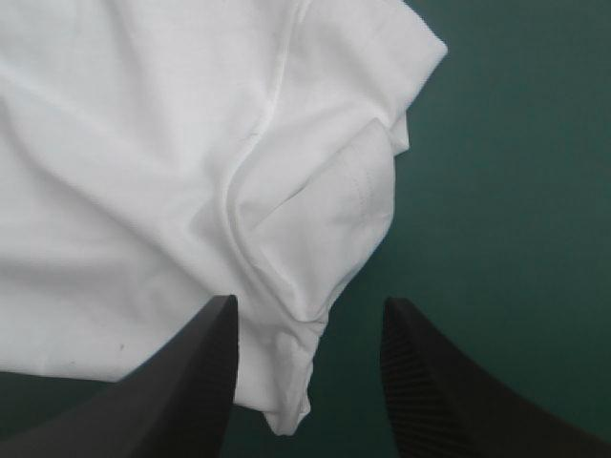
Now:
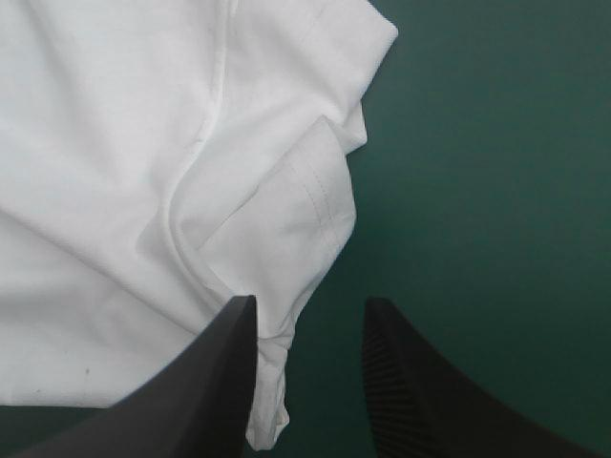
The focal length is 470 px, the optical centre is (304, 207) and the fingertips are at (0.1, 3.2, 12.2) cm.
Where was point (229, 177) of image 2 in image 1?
[282, 169]
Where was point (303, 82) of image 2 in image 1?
[357, 88]
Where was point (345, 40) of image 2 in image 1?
[400, 53]
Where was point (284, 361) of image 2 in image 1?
[314, 347]
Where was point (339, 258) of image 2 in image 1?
[374, 255]
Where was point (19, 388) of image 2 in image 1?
[52, 360]
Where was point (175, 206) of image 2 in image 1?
[232, 191]
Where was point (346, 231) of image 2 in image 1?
[383, 228]
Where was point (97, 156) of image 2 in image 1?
[158, 142]
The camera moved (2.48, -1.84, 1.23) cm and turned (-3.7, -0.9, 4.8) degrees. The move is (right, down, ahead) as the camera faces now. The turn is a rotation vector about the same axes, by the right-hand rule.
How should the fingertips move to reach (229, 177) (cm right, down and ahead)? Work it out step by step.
In image 1: (282, 169)
Lens distortion: small
Corrected for the turn = (282, 169) rotated by (3.7, 0.9, -4.8) degrees = (285, 140)
Parallax in x = 285 - 229 = 56 px
Pixels from centre = 285 - 304 = -19 px
Depth = (focal length * move right - pixels from centre * move ahead) / parallax = (470 * 2.48 - (-19) * 1.23) / 56 = (1165.6 - (-23.37)) / 56 = 1188.97 / 56 = 21.2 cm
Right of the camera = (x - centre x) * depth / focal length = (229 - 304) * 21.2 / 470 = -3.4 cm
Down from the camera = (y - centre y) * depth / focal length = (177 - 207) * 21.2 / 470 = -1.4 cm
From the fingertips = (right, down, depth) - fingertips = (-3.4, -1.4, 21.2) - (0.1, 3.2, 12.2) = (-3.5, -4.6, 9.0) cm
Would closing now pinch that exact spot? no
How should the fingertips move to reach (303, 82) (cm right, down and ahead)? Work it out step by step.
In image 1: (357, 88)
Lens distortion: small
Corrected for the turn = (357, 88) rotated by (3.7, 0.9, -4.8) degrees = (354, 50)
Parallax in x = 354 - 303 = 51 px
Pixels from centre = 354 - 304 = 50 px
Depth = (focal length * move right - pixels from centre * move ahead) / parallax = (470 * 2.48 - 50 * 1.23) / 51 = (1165.6 - 61.5) / 51 = 1104.1 / 51 = 21.6 cm
Right of the camera = (x - centre x) * depth / focal length = (303 - 304) * 21.6 / 470 = 0.0 cm
Down from the camera = (y - centre y) * depth / focal length = (82 - 207) * 21.6 / 470 = -5.7 cm
From the fingertips = (right, down, depth) - fingertips = (0.0, -5.7, 21.6) - (0.1, 3.2, 12.2) = (-0.1, -8.9, 9.4) cm
Would closing now pinch that exact spot? no
